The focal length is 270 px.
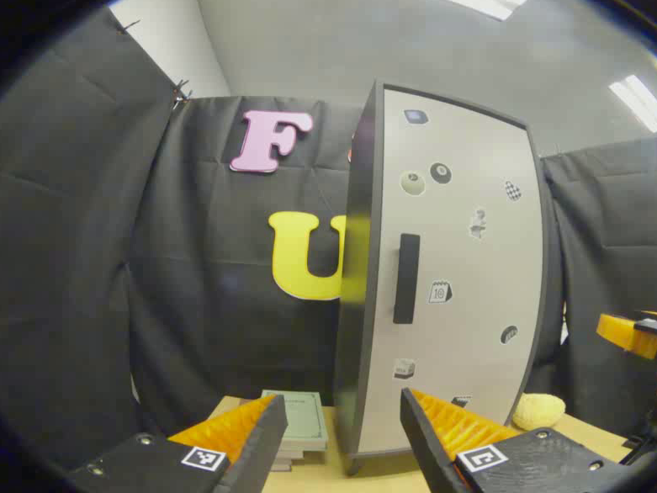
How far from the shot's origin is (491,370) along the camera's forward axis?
410 millimetres

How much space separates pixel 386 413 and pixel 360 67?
2610mm

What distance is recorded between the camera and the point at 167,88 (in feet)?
2.830

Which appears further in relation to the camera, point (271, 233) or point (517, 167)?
point (271, 233)

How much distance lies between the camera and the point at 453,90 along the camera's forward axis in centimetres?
189.5

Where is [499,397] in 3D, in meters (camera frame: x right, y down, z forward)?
(0.363, 0.365, 0.401)

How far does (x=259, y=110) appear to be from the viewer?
1014mm

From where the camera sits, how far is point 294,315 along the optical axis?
0.836 metres

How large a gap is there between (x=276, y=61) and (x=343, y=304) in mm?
2476

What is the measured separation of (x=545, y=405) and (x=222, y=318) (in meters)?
1.095

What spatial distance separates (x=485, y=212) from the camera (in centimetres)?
44.6

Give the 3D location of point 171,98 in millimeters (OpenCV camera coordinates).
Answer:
(-730, -776, 894)

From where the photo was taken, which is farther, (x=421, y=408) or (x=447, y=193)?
(x=447, y=193)

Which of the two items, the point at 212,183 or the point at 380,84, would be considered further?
the point at 212,183

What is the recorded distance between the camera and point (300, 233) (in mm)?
894

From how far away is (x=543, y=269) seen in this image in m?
0.418

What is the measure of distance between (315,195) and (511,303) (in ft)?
2.420

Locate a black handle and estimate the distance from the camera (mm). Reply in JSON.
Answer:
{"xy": [405, 278], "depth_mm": 413}
